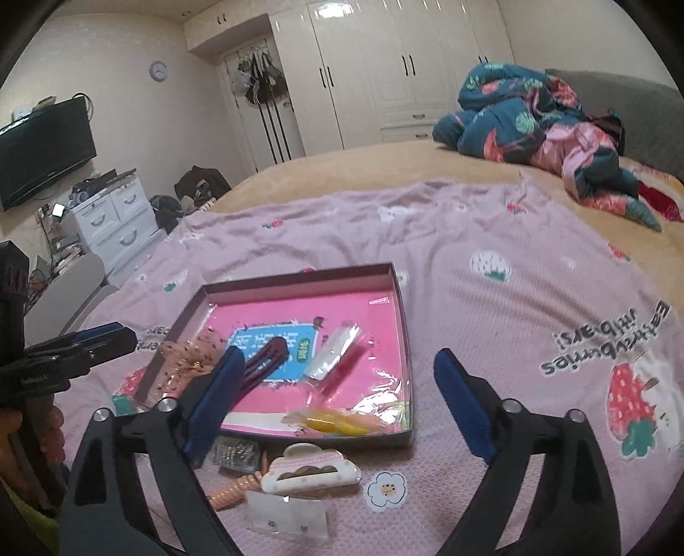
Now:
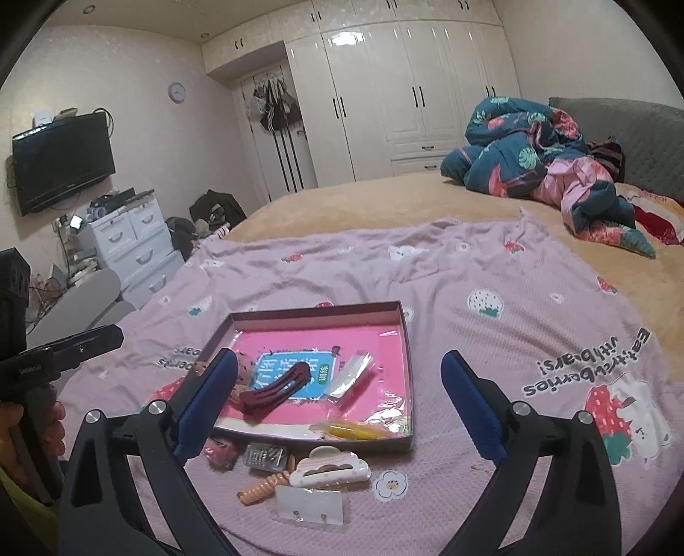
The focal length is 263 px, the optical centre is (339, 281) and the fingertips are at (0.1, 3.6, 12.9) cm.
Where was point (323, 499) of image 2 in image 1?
[302, 509]
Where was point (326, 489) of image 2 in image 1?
[304, 498]
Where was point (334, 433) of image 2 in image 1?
[313, 426]
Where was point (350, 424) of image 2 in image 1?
[333, 414]
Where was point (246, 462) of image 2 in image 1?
[214, 460]
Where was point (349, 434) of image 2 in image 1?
[331, 428]
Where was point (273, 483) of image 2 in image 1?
[244, 486]
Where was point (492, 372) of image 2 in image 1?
[502, 347]
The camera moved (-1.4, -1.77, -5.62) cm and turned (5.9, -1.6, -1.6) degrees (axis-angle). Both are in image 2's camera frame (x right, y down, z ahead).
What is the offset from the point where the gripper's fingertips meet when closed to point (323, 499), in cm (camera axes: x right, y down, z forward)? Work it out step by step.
In image 1: (302, 509)
Lens distortion: significant, but it mostly cancels in the depth
With the camera's turn undone = (302, 509) rotated by (-5.9, 1.6, 1.6) degrees = (299, 559)
Parallax in y = 559 − 499 = 60 px
Pixels from centre = 559 − 281 = 278 px
Depth = (focal length × move down − pixels from centre × move ahead) / parallax = (263 × (-1.77) − 278 × (-5.62)) / 60 = (-465.51 − (-1562.36)) / 60 = 1096.85 / 60 = 18.3 cm
Right of the camera ≈ -1.5 cm
Down from the camera ≈ 20.5 cm
From the fingertips = (right, down, depth) − fingertips = (-1.5, 20.5, 18.3) − (0.1, 3.6, 12.9) = (-1.6, 16.9, 5.4) cm
Between the fingers? no
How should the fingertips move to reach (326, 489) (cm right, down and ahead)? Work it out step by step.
In image 1: (304, 498)
Lens distortion: significant, but it mostly cancels in the depth
With the camera's turn undone = (304, 498) rotated by (-5.9, 1.6, 1.6) degrees = (301, 546)
Parallax in y = 546 − 489 = 57 px
Pixels from centre = 546 − 281 = 265 px
Depth = (focal length × move down − pixels from centre × move ahead) / parallax = (263 × (-1.77) − 265 × (-5.62)) / 57 = (-465.51 − (-1489.3)) / 57 = 1023.79 / 57 = 18.0 cm
Right of the camera ≈ -1.2 cm
Down from the camera ≈ 18.6 cm
From the fingertips = (right, down, depth) − fingertips = (-1.2, 18.6, 18.0) − (0.1, 3.6, 12.9) = (-1.3, 15.0, 5.1) cm
Between the fingers? no
